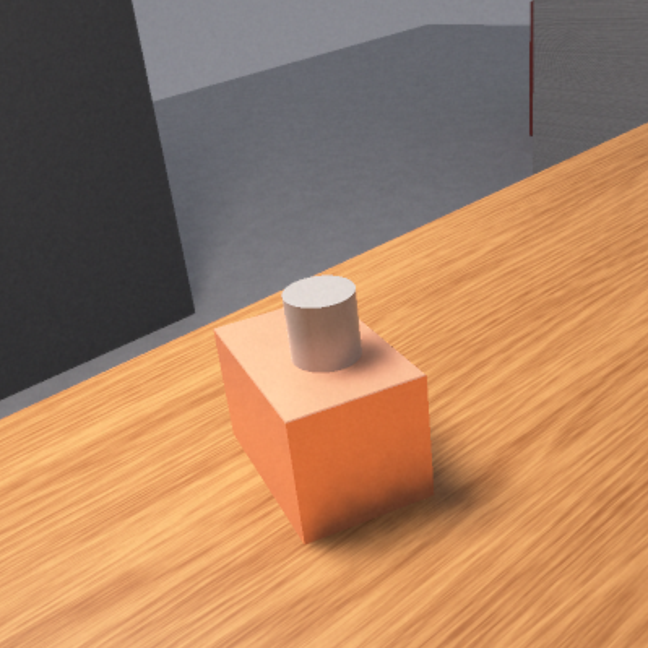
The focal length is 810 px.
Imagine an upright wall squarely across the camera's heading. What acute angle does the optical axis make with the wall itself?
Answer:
63 degrees
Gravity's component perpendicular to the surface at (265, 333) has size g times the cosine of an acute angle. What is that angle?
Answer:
0 degrees
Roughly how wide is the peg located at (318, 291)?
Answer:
0.031m
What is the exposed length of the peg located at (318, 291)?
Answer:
0.030m
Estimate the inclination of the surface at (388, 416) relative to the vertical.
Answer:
0 degrees
